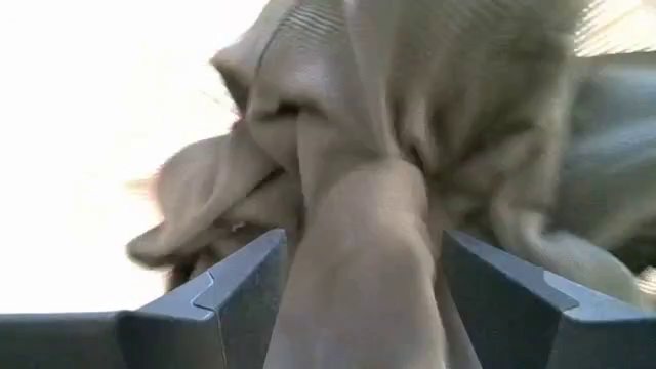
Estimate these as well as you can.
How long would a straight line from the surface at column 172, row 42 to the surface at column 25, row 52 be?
6.1 inches

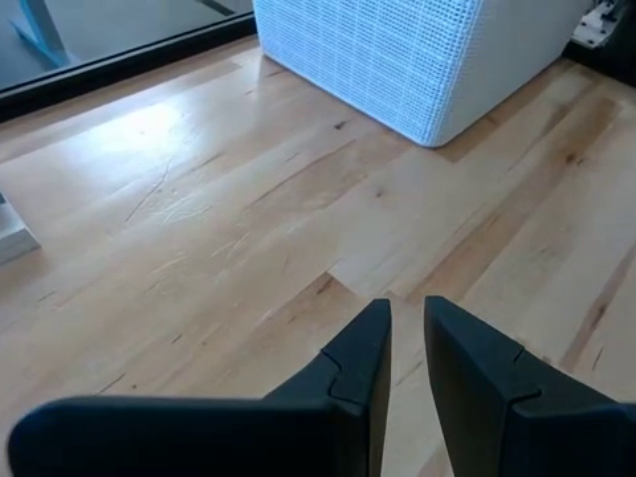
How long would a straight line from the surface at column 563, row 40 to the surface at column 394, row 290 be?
17.9 inches

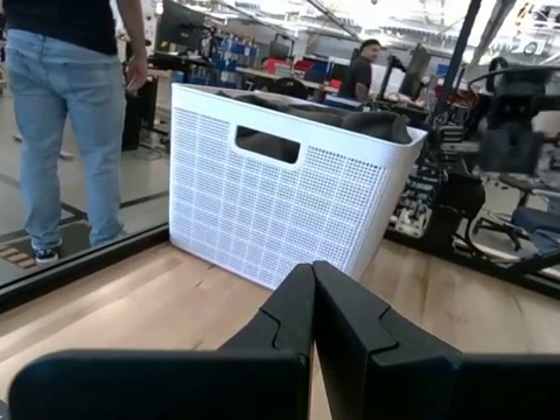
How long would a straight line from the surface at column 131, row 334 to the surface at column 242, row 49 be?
213.4 inches

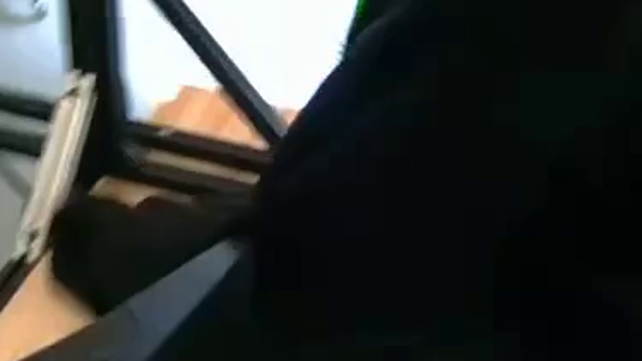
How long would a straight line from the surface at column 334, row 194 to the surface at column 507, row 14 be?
1.5 inches

